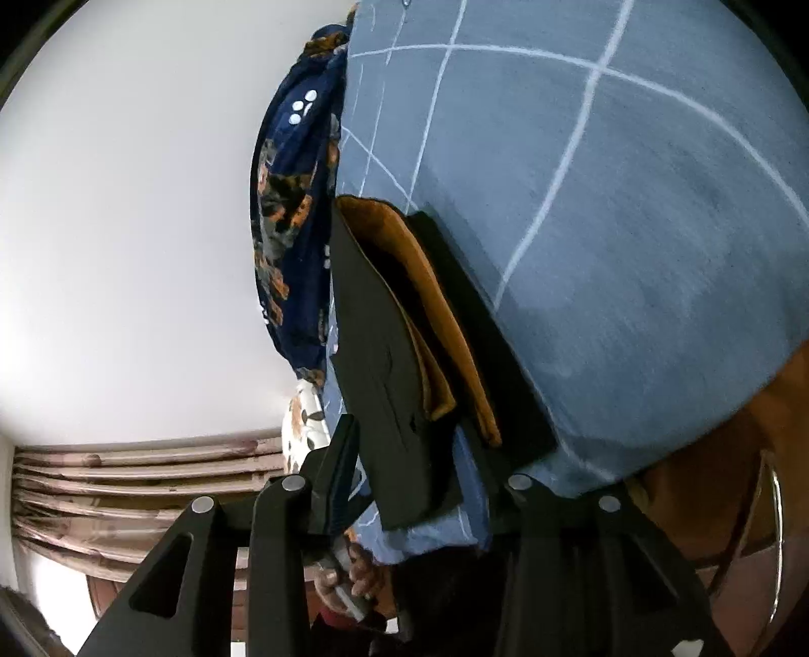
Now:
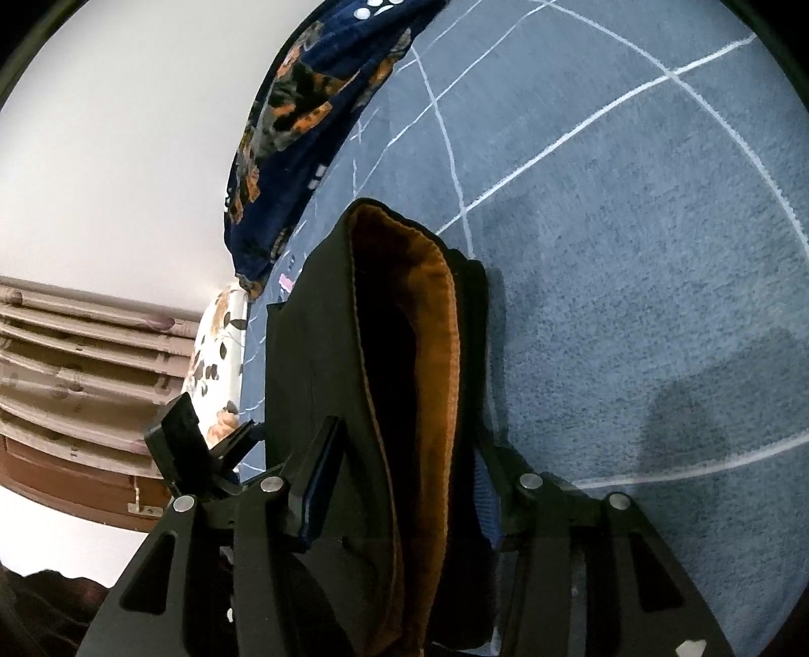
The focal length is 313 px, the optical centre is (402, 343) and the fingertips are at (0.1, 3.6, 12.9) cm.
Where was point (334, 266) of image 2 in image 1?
[349, 250]
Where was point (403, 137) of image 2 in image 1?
[364, 187]
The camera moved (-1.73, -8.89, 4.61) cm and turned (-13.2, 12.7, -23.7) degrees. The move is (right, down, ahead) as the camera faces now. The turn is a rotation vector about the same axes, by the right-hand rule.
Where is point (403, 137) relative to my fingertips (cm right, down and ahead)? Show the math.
In image 1: (364, 187)
Lens distortion: too large to triangulate
Estimated depth ≈ 21.4 cm
Right of the camera ≈ 0.1 cm
Down from the camera ≈ -16.7 cm
From the fingertips = (right, down, depth) − fingertips = (0.1, -16.7, 21.4) − (0.1, 3.6, 12.9) = (0.0, -20.3, 8.5) cm
Between the fingers? no
